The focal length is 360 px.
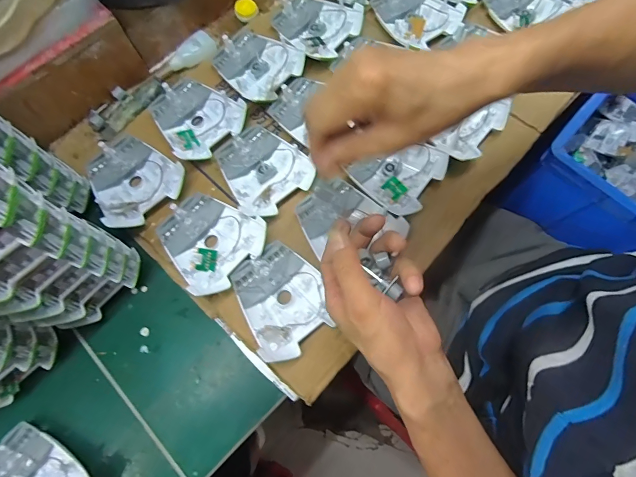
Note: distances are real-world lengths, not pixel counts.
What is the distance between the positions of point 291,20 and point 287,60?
0.233 feet

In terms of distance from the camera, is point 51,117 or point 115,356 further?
point 51,117

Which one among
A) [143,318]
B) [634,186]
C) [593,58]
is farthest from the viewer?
[634,186]

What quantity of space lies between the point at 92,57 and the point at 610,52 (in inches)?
19.81

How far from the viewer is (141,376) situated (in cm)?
37.3

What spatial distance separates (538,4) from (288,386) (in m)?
0.585

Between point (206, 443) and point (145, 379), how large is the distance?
0.299ft

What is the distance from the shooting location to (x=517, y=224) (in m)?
0.532

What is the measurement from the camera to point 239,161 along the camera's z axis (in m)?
0.426

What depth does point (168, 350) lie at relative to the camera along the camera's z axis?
0.380 metres

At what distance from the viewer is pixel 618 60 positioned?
0.265 m

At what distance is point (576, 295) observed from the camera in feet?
1.245

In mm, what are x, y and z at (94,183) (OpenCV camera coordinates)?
(-260, -64, 417)

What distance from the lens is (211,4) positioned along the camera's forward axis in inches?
19.50

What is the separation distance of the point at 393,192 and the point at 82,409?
398mm

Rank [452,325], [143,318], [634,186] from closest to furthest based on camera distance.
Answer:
[143,318] → [452,325] → [634,186]

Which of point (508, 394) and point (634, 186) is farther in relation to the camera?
point (634, 186)

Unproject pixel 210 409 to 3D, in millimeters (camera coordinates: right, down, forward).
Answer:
(-109, 173, 362)

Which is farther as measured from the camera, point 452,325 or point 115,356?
point 452,325

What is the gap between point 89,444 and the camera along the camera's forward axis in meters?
0.355

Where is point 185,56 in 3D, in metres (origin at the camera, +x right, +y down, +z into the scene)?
(-0.175, -0.241, 0.476)

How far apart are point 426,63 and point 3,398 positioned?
0.483m

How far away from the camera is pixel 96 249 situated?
13.76 inches
